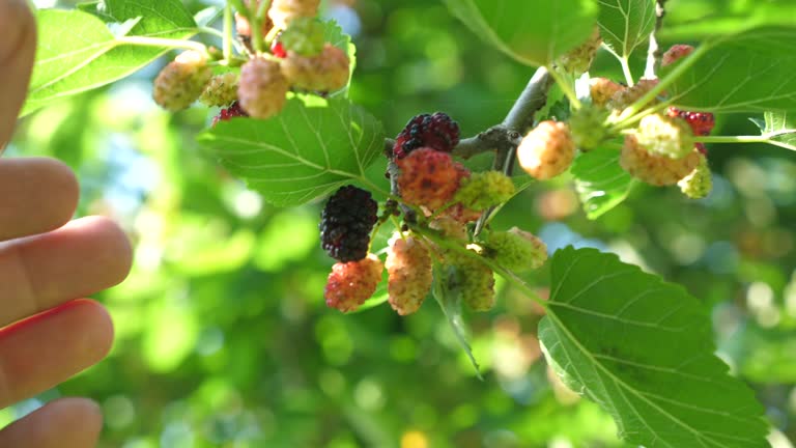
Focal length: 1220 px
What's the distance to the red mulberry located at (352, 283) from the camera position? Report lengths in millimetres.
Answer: approximately 312 mm
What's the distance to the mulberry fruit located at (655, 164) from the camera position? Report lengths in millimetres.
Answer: approximately 280 mm
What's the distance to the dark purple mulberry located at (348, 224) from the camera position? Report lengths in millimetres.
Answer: approximately 306 mm
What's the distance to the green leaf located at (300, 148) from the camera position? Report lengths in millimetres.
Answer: approximately 292 mm
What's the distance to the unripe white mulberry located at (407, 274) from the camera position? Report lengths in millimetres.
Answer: approximately 309 mm
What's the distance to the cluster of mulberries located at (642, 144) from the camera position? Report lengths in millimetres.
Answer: approximately 276 mm
